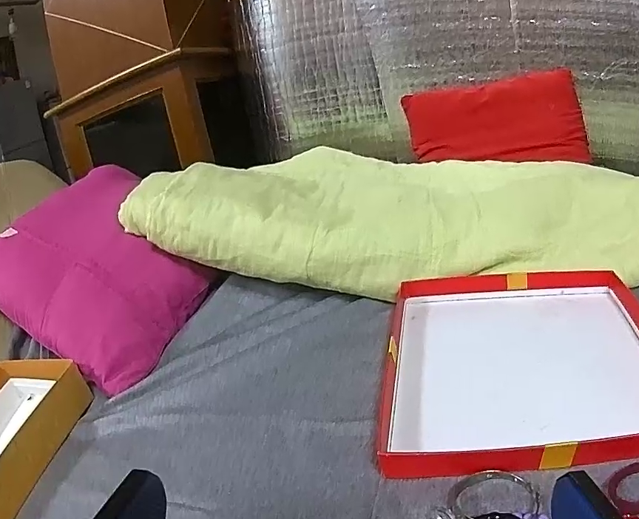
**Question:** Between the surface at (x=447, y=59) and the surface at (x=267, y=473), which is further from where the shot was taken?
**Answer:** The surface at (x=447, y=59).

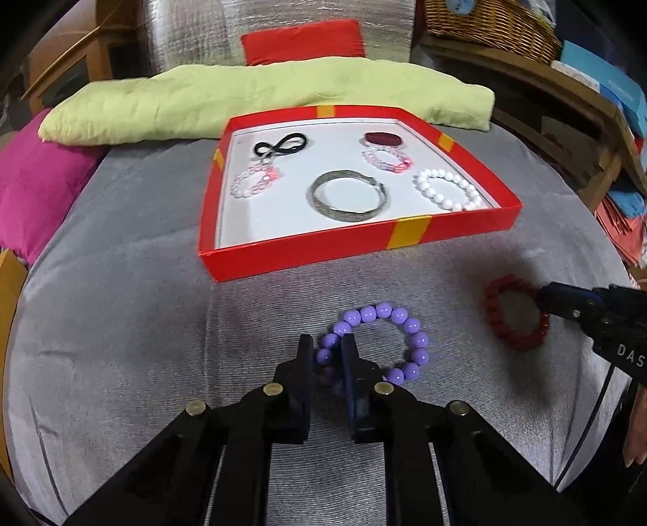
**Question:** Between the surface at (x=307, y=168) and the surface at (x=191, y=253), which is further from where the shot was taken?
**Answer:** The surface at (x=307, y=168).

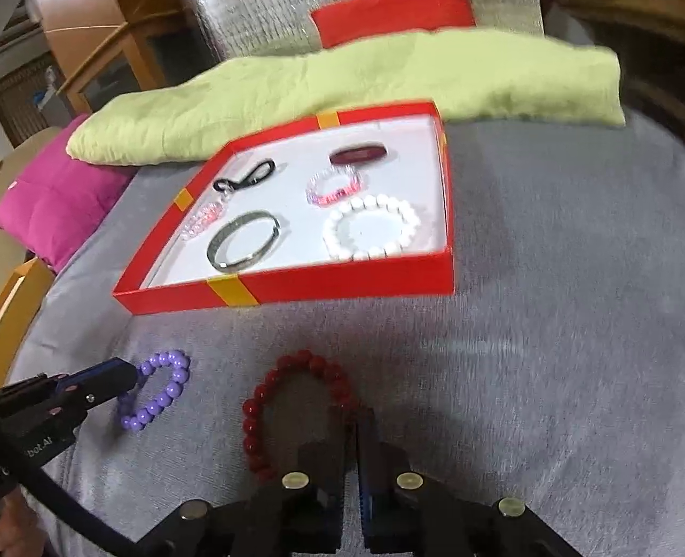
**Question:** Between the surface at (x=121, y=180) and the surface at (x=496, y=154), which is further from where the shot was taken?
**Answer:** The surface at (x=121, y=180).

